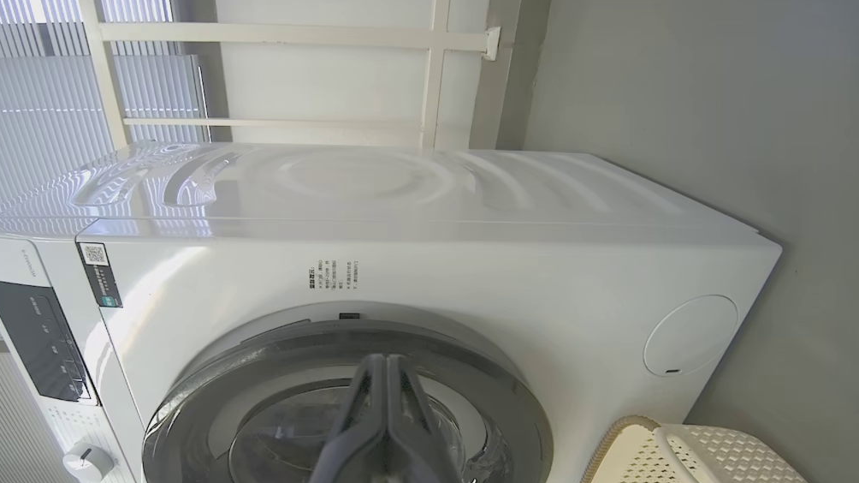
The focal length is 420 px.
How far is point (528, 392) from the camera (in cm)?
39.8
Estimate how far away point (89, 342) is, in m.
0.404
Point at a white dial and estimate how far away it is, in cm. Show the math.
Location: (85, 462)
Edge pixels: (73, 447), (104, 477)
Apparent span = √((104 - 73)² + (477 - 447)²) = 43 px
True span ≈ 5.0 cm
Depth = focal length × true span / apparent span = 420 × 5.0 / 43 = 48.8 cm
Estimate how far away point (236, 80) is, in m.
1.011
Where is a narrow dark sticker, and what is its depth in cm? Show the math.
Location: (102, 273)
Edge pixels: (90, 242), (110, 307)
Apparent span = √((110 - 90)² + (307 - 242)²) = 68 px
True span ≈ 6.1 cm
Depth = focal length × true span / apparent span = 420 × 6.1 / 68 = 37.7 cm
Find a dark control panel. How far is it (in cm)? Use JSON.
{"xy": [36, 339], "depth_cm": 40.4}
